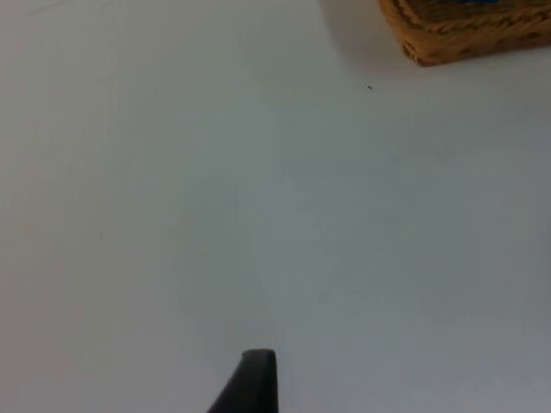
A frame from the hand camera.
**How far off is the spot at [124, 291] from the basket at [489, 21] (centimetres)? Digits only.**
28.1

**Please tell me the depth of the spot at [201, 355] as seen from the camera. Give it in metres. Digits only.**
0.370

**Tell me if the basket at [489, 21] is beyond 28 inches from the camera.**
No.

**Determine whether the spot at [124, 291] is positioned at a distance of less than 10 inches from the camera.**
No.

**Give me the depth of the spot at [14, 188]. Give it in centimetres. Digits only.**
41.3

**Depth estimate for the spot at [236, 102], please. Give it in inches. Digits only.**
17.1

